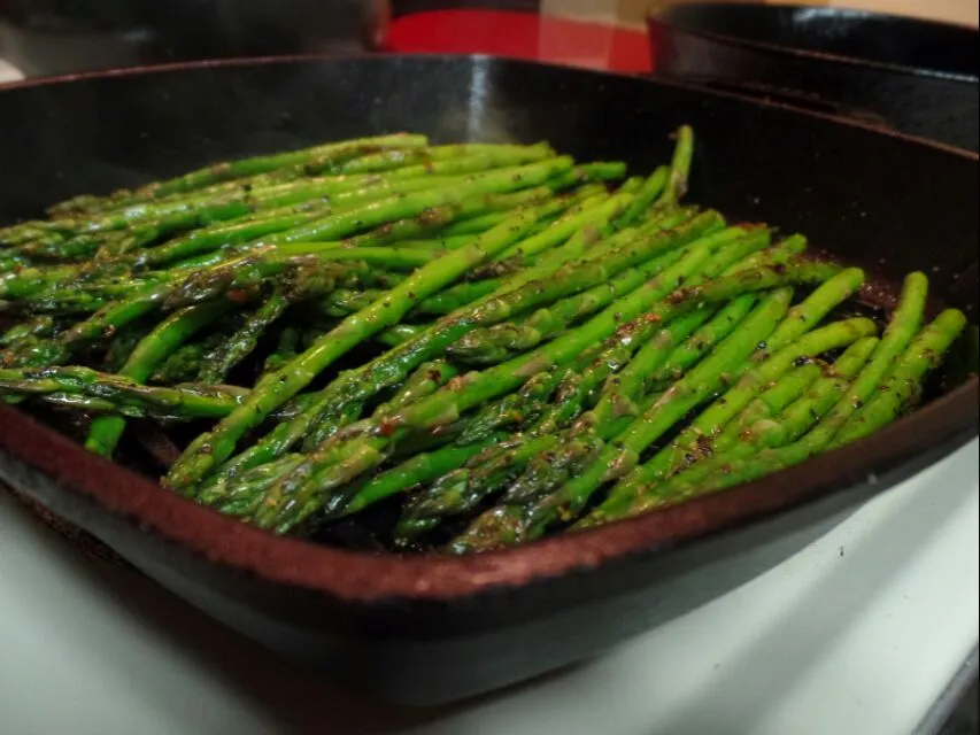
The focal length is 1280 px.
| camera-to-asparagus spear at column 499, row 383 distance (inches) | 12.3 |
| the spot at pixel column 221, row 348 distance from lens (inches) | 12.9 |
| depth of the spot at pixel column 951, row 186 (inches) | 15.3 |
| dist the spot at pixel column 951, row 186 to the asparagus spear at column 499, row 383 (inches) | 6.6 |
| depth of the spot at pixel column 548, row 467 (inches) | 11.5 |
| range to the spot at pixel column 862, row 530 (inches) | 13.0 |
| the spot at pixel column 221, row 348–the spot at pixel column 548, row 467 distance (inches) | 3.7 |
